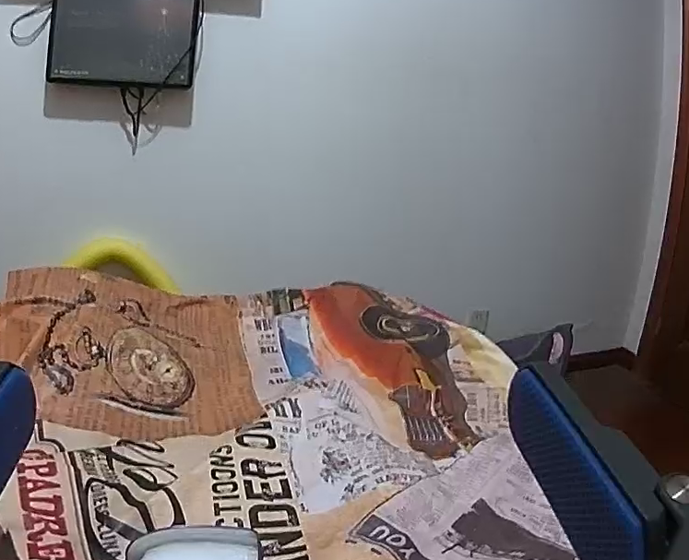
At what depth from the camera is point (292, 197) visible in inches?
64.80

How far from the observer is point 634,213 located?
2.147 m

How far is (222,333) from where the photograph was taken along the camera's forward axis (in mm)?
937

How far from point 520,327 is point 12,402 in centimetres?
213.6

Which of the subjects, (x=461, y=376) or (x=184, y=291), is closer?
(x=461, y=376)

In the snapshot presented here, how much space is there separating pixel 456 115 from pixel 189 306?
3.800 ft

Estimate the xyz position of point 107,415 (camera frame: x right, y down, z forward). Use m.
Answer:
(-0.284, 0.173, 0.640)

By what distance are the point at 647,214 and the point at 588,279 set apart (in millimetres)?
407

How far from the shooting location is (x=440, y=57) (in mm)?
1671

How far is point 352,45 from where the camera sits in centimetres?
157.0

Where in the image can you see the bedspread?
[362,498]

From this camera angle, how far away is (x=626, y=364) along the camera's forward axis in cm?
230.3

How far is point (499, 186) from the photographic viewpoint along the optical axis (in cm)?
187.5

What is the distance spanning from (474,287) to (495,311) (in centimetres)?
14.7

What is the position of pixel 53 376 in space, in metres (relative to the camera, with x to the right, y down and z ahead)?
(-0.356, 0.130, 0.633)

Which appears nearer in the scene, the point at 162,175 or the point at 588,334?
the point at 162,175

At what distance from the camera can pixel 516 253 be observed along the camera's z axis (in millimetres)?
1981
